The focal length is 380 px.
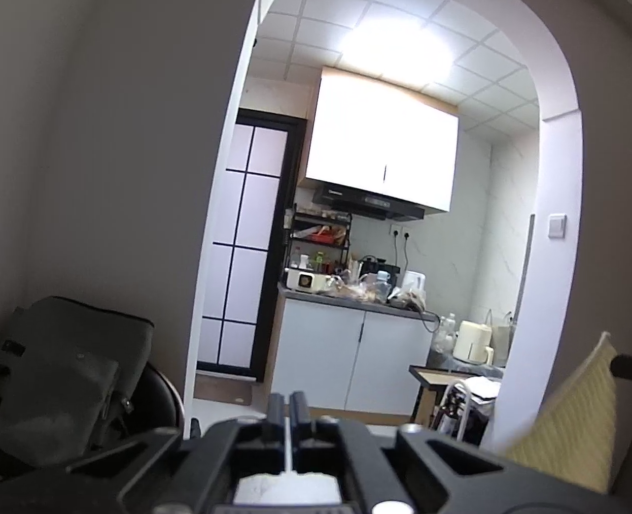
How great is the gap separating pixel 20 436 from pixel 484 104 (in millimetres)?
2846

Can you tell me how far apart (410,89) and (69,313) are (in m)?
2.417

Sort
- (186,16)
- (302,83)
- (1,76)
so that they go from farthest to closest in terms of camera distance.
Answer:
(302,83) > (186,16) > (1,76)

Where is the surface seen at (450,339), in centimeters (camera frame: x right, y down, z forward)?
(92.2, 53.4, 240.0)

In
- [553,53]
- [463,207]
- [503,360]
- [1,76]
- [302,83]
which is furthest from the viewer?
[463,207]

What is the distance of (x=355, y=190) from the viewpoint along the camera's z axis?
2.321 metres

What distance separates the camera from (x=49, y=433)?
0.513m

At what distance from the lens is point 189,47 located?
2.748 ft

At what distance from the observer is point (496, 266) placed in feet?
8.712

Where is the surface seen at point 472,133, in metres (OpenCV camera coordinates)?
(1.307, -1.054, 2.821)

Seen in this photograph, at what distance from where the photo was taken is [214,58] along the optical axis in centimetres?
85.3

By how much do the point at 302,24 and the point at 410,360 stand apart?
83.14 inches

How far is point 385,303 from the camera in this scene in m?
2.330

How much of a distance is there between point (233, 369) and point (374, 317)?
114.7cm

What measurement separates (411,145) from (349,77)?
597mm

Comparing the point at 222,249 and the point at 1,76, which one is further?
the point at 222,249

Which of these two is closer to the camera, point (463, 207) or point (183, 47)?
point (183, 47)

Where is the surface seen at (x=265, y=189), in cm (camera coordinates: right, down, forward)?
(-35.7, -49.0, 265.1)

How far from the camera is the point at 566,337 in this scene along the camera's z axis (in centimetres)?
106.5

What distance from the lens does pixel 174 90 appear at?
0.837 meters

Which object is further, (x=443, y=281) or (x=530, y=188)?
(x=443, y=281)

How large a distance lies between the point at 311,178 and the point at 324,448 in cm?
224.5

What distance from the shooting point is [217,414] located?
2.030m
